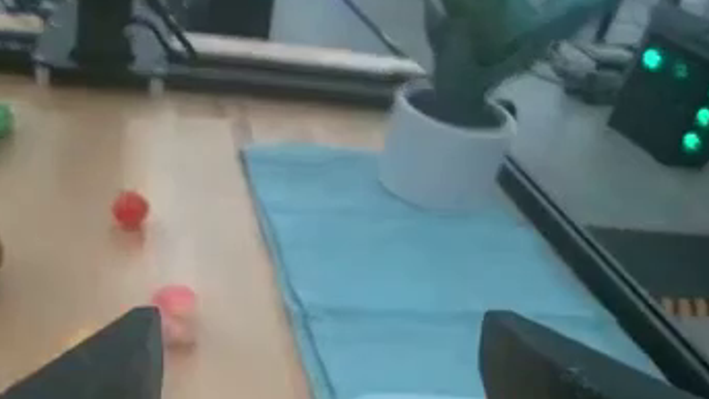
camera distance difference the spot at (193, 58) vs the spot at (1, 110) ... 205mm
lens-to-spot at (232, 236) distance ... 464mm
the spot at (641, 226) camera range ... 2642mm
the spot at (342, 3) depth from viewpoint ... 4019mm
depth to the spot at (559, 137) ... 3263mm
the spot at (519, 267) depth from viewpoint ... 518mm
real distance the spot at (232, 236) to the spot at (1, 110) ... 217mm
